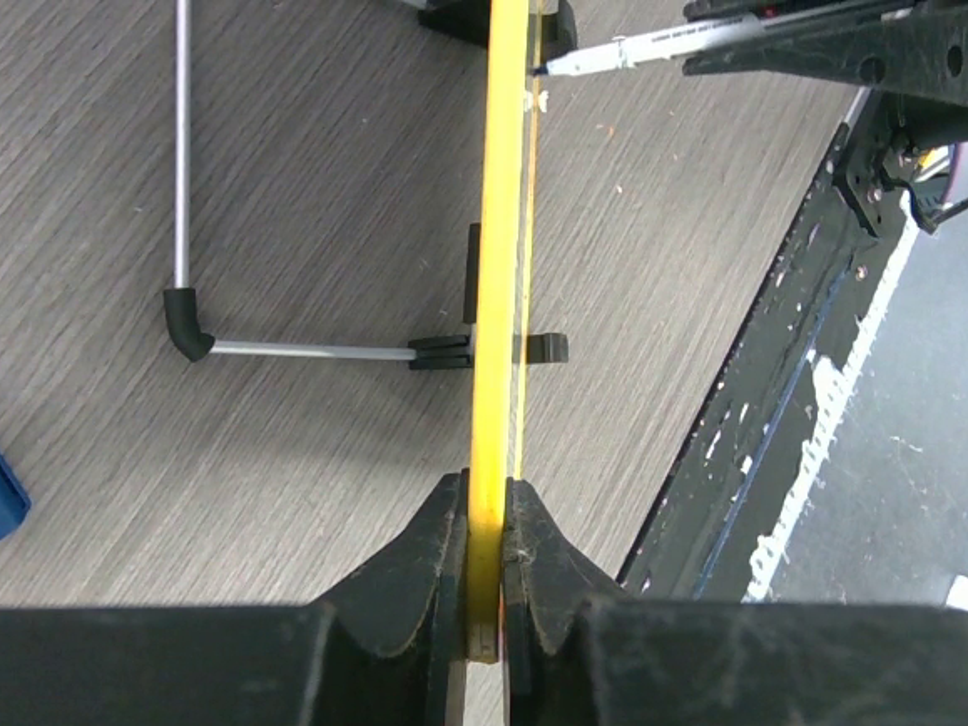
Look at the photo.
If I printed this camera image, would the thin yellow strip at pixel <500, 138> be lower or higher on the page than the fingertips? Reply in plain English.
The thin yellow strip at pixel <500, 138> is higher in the camera image.
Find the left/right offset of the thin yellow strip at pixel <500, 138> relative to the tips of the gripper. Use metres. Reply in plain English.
The off-center distance of the thin yellow strip at pixel <500, 138> from the gripper centerline is 0.004 meters to the right.
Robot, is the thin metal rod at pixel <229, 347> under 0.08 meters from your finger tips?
no
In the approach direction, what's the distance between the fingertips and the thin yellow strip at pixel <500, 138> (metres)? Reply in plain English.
Along the tool axis, the thin yellow strip at pixel <500, 138> sits beyond the tool tip by 0.029 meters.
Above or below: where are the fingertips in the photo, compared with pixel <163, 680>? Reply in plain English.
The fingertips appear above pixel <163, 680> in the photo.
